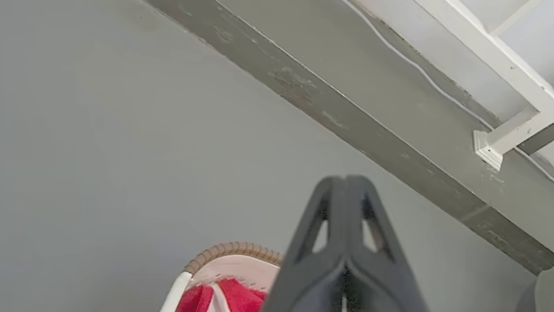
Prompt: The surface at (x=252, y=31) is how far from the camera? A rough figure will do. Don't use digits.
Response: Seven hundred forty-five millimetres

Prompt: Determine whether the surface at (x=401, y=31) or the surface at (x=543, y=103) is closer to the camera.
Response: The surface at (x=543, y=103)

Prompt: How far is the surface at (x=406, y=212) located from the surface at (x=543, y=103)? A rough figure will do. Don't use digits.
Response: Three hundred twenty-eight millimetres

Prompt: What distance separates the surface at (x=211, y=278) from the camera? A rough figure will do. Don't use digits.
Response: Four hundred fifty-two millimetres

